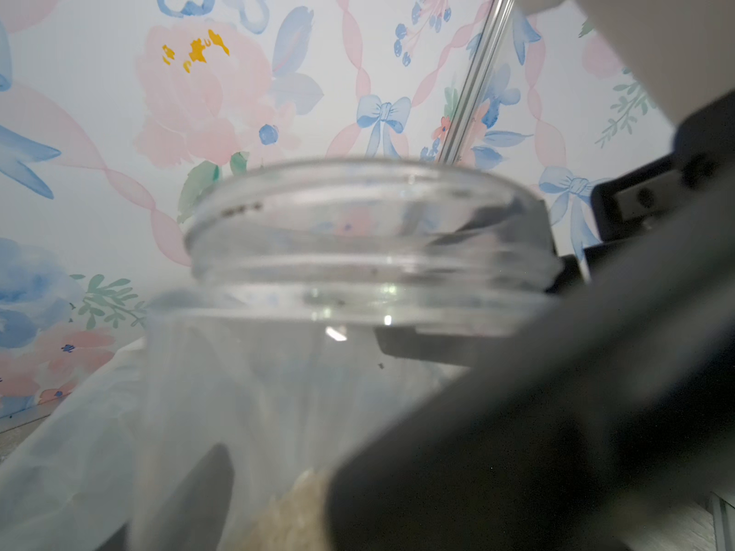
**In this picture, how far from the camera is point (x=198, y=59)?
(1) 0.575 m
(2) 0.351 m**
2

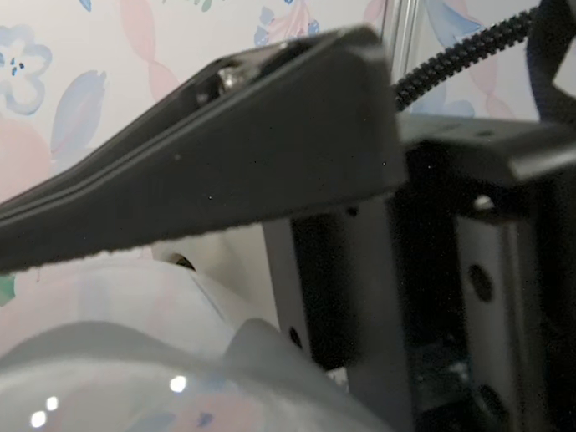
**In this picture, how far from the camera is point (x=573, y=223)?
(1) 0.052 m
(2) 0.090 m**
2

